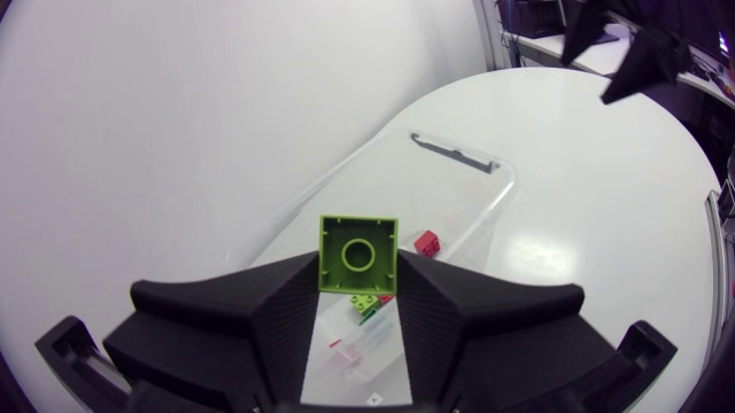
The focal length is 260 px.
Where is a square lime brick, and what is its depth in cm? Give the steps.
Pixel: (358, 252)
Edge pixels: (356, 295), (358, 217)
Apparent span = √((358 - 356)² + (295 - 217)²) = 78 px
True span ≈ 3.2 cm
Distance = focal length × true span / apparent span = 260 × 3.2 / 78 = 10.7 cm
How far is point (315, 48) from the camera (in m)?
0.516
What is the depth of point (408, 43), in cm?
72.8
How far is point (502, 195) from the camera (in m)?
0.190
